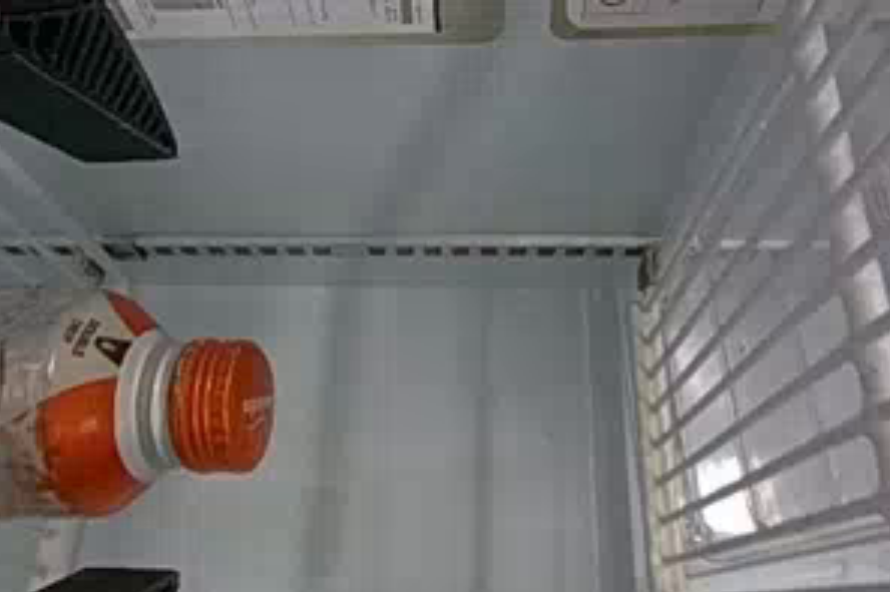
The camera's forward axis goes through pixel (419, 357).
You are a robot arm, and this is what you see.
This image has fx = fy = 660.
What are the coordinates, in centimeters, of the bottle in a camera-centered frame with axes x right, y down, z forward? (-9.1, 1.1, 16.0)
